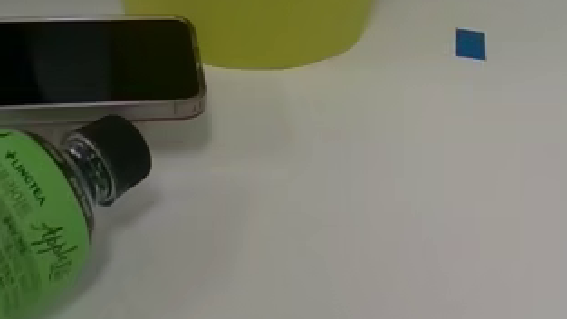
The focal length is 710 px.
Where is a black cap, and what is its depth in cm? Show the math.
Pixel: (125, 153)
Edges: (102, 119), (134, 185)
Size in pixels = sqrt((134 - 102)^2 + (185 - 119)^2) = 73 px
Real size: about 2.9 cm
Distance = focal length * real size / size in pixels = 710 * 2.9 / 73 = 28.2 cm
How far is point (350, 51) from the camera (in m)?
0.433
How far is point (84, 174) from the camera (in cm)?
26.0
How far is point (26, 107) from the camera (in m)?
0.300
